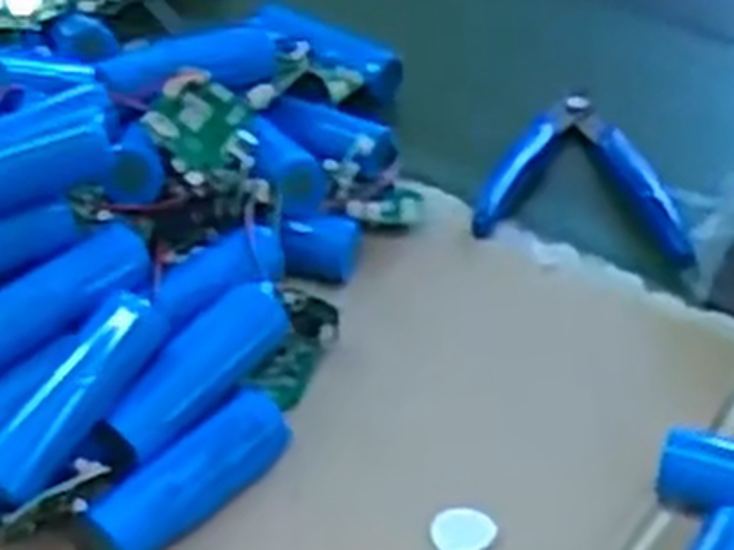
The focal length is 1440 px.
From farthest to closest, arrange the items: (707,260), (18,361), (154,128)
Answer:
(707,260) → (154,128) → (18,361)

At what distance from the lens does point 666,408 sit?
0.49 meters

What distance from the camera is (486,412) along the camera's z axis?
0.48m

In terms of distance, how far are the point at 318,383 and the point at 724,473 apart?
13.4 cm

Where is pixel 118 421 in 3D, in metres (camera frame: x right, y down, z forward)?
(-0.076, 0.045, 0.435)

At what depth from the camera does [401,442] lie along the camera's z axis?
1.557 ft

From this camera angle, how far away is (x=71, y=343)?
0.44 meters

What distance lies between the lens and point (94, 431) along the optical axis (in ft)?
1.43

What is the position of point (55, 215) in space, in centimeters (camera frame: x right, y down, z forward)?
(-10.3, -2.0, 46.9)

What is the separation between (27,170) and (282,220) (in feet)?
0.31

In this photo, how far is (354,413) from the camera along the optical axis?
1.584 ft

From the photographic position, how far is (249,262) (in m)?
0.48

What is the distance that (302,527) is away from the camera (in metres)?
0.45

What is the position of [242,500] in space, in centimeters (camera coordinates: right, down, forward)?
(-4.0, 7.2, 45.5)

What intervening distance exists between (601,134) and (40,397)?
0.28 meters

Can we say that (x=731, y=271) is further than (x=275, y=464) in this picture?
Yes

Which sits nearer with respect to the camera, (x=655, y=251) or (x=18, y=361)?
(x=18, y=361)

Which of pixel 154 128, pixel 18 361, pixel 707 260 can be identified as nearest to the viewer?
pixel 18 361

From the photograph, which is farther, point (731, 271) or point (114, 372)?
point (731, 271)

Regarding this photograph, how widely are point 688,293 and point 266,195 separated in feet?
0.53

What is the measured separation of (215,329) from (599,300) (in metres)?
0.14

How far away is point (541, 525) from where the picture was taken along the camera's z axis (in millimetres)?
449

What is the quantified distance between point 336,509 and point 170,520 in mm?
55
